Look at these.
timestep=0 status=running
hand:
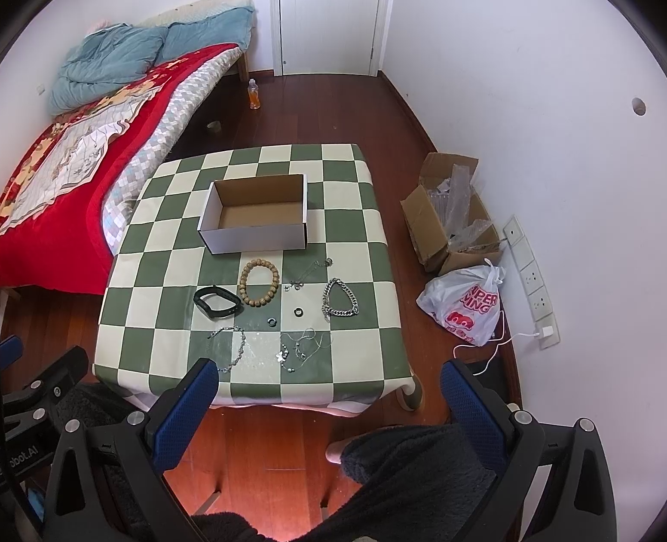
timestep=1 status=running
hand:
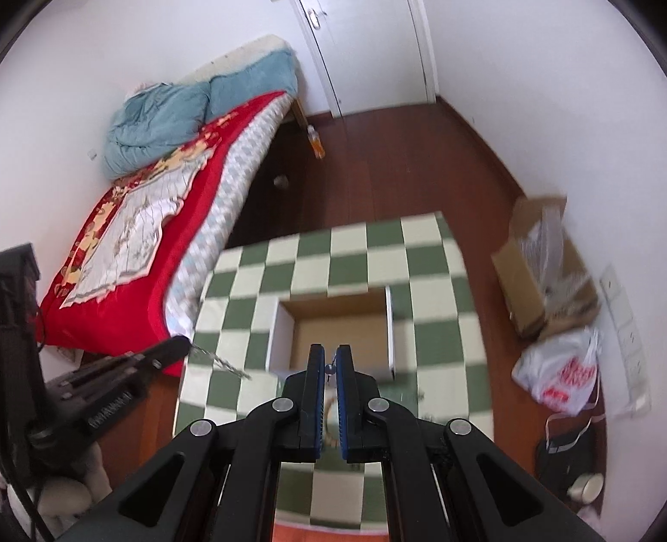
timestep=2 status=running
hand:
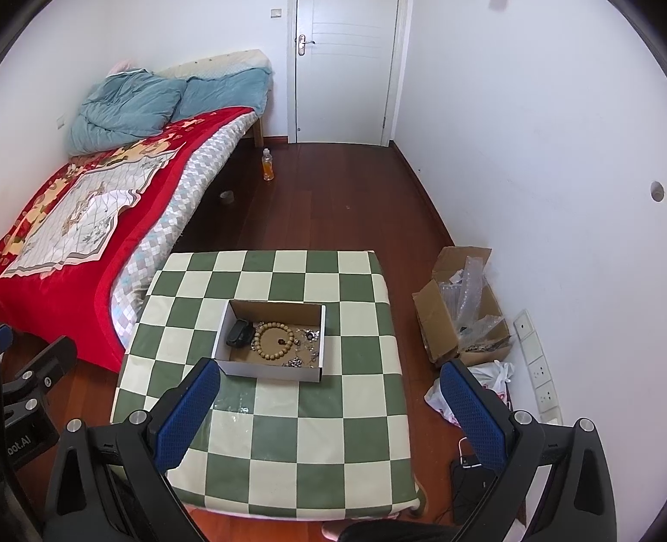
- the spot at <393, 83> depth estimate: 185 centimeters
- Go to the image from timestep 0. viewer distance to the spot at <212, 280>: 43 centimeters
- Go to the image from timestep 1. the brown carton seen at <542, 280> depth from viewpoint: 70 centimeters
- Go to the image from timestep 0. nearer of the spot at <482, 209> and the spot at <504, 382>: the spot at <504, 382>
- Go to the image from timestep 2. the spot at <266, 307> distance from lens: 47 centimeters
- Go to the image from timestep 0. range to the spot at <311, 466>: 63 centimeters
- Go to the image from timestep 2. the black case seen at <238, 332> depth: 44 centimeters
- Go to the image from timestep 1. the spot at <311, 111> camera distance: 209 centimeters
